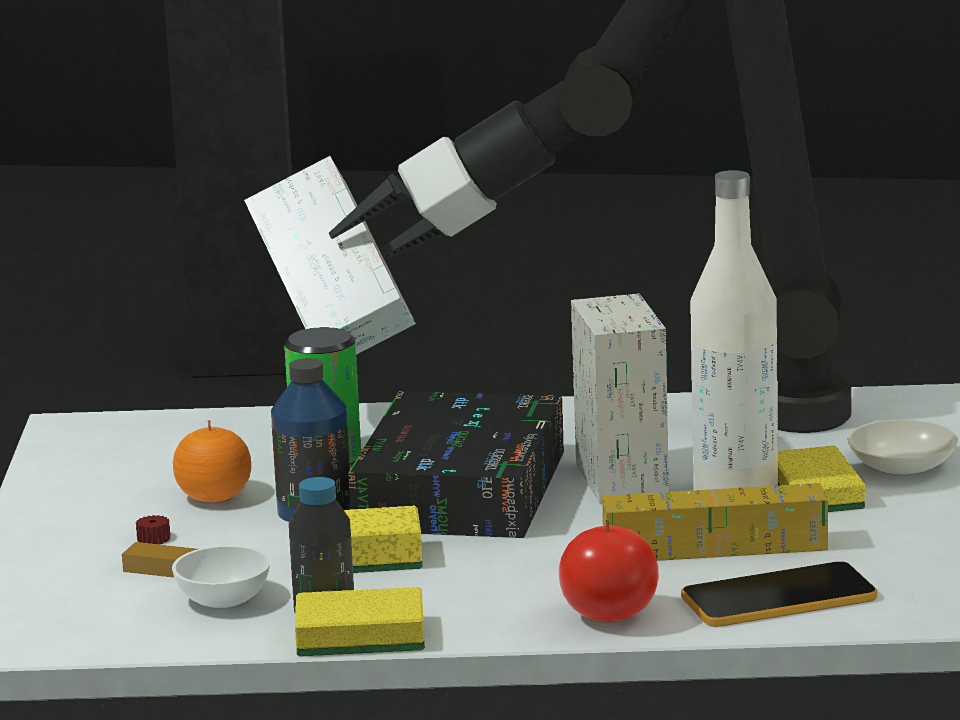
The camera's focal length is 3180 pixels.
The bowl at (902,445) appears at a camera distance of 3.0 m.
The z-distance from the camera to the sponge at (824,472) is 2.9 m.
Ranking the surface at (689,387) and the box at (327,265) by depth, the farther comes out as the surface at (689,387).
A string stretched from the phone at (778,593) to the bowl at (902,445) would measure 0.4 m.
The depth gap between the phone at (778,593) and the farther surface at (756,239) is 3.1 m.
